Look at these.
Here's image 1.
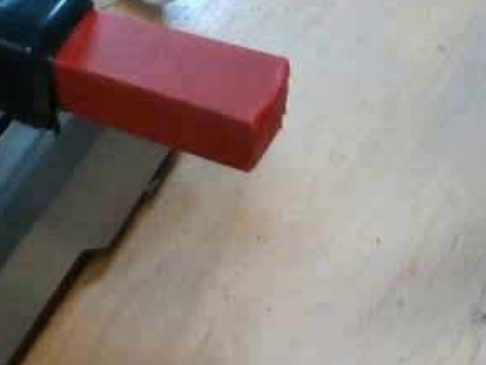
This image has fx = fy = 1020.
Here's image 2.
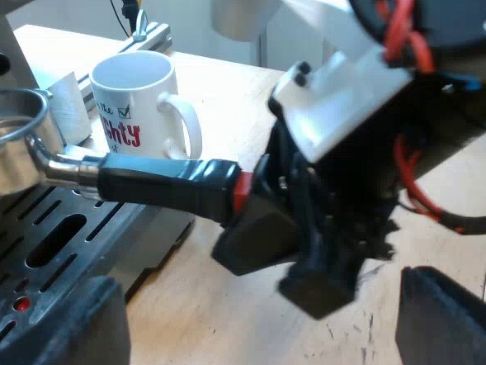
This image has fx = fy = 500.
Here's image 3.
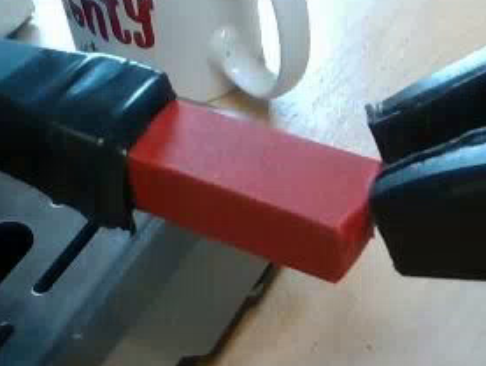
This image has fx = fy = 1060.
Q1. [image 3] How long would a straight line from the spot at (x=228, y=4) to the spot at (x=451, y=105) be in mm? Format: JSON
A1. {"value_mm": 253}

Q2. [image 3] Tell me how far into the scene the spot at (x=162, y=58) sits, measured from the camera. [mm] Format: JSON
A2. {"value_mm": 448}

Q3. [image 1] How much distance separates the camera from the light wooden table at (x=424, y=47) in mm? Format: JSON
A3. {"value_mm": 432}

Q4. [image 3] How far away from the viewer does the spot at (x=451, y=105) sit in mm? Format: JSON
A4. {"value_mm": 199}

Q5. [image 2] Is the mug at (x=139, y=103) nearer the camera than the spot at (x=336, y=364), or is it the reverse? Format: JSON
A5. {"value": "spot at (x=336, y=364)"}

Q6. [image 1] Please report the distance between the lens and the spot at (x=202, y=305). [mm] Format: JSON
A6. {"value_mm": 351}

